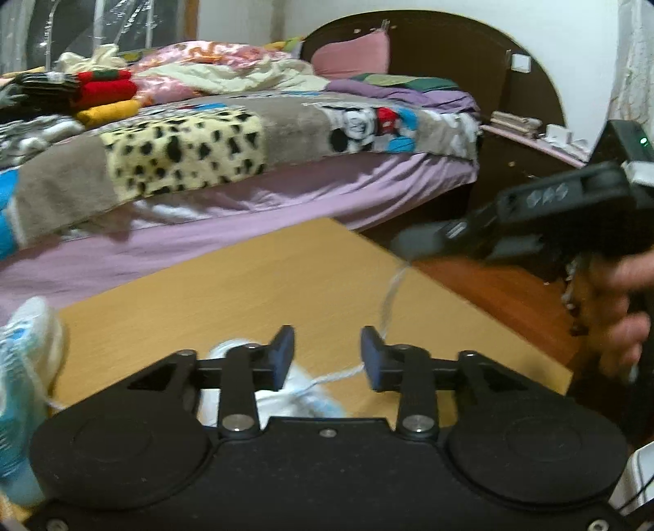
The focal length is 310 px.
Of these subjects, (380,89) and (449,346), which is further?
(380,89)

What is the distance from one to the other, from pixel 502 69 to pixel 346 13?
1.183 m

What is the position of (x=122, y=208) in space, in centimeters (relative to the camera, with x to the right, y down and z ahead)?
(-32.7, -8.7, 39.8)

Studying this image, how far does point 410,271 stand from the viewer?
44.5 cm

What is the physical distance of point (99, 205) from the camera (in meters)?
0.360

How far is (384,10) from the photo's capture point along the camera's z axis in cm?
132.4

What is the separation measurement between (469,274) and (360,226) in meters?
0.501

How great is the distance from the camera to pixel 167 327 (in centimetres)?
32.2

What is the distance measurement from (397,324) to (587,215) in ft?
0.910

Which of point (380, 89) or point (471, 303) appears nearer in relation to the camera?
point (471, 303)

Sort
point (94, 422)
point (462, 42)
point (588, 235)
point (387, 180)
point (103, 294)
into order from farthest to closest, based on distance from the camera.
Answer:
point (462, 42), point (387, 180), point (103, 294), point (588, 235), point (94, 422)

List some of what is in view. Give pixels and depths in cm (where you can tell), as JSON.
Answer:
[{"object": "white lace", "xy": [390, 294]}, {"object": "bed", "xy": [245, 191], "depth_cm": 55.9}, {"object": "wooden table", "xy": [286, 294], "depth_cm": 38.9}]

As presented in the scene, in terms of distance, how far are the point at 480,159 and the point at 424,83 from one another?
374mm

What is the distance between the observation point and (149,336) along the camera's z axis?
305 millimetres

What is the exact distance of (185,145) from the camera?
0.440 m

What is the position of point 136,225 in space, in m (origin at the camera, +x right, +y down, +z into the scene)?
(-0.313, -0.062, 0.424)

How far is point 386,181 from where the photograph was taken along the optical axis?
79.0cm

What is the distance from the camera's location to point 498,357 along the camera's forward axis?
0.307 m
